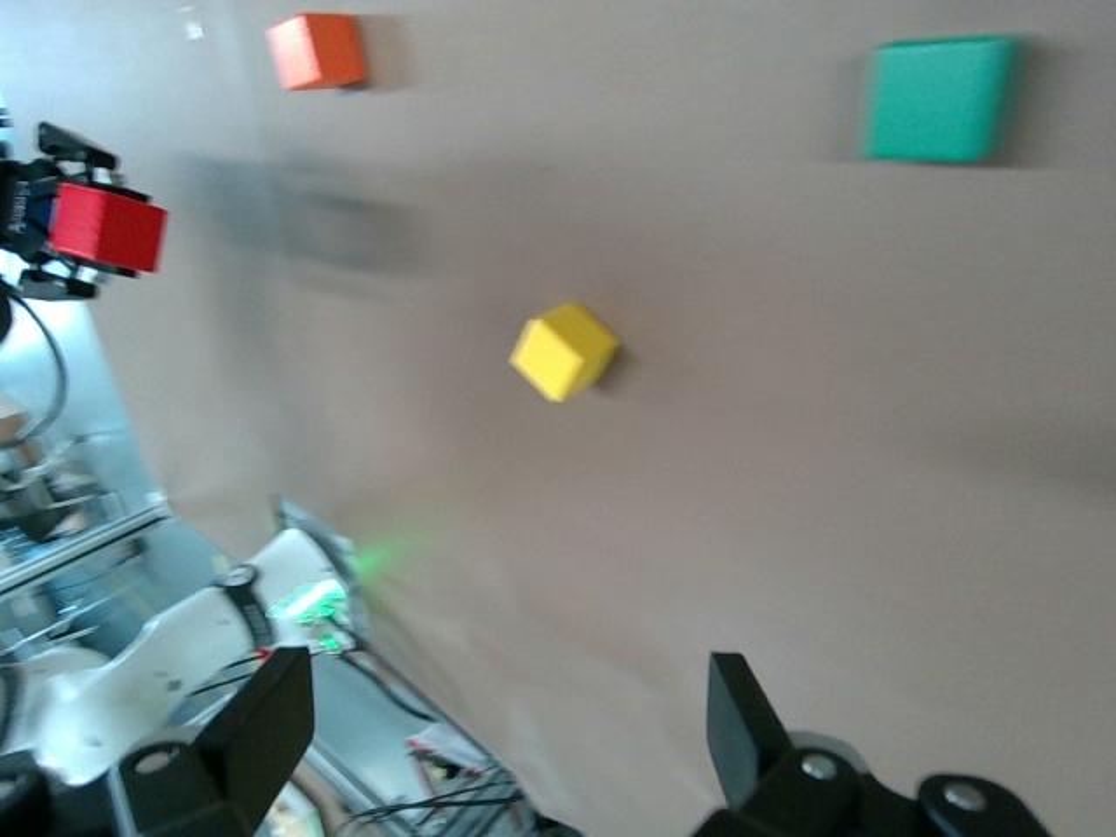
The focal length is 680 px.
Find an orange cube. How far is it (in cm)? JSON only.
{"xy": [316, 47], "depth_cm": 55.4}
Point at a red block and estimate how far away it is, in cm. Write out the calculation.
Position in the image: (98, 225)
Opposite edges: (99, 262), (114, 194)
Size in pixels = √((114 − 99)² + (262 − 194)²) = 70 px
True size ≈ 5.4 cm
Depth = focal length × true size ÷ size in pixels = 680 × 5.4 ÷ 70 = 52.5 cm
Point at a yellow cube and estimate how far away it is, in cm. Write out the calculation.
Position in the image: (564, 353)
Opposite edges: (530, 382), (596, 317)
Size in pixels = √((596 − 530)² + (382 − 317)²) = 93 px
True size ≈ 7.2 cm
Depth = focal length × true size ÷ size in pixels = 680 × 7.2 ÷ 93 = 52.6 cm
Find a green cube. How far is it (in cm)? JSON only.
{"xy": [939, 91], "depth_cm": 29.1}
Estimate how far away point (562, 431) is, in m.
0.598
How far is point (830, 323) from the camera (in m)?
0.413
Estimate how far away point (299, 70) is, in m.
0.573
